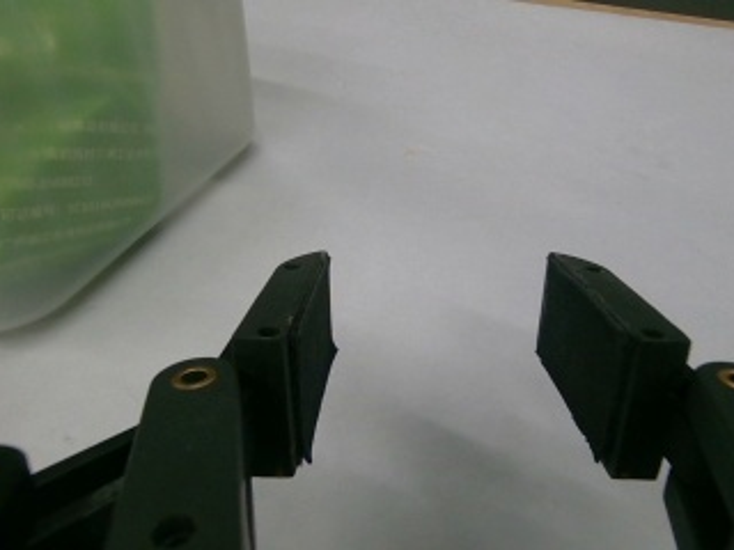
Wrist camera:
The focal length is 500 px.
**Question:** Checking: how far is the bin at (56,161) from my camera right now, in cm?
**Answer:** I'd say 13.1 centimeters.

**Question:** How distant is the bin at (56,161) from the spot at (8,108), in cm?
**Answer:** Roughly 1.7 centimeters in a straight line.

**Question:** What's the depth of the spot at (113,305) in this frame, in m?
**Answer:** 0.158 meters or so.

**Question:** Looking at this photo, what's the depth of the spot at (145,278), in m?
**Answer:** I'd say 0.166 meters.

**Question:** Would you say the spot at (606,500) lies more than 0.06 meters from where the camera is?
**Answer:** Yes

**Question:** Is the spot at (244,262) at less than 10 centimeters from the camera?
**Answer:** No

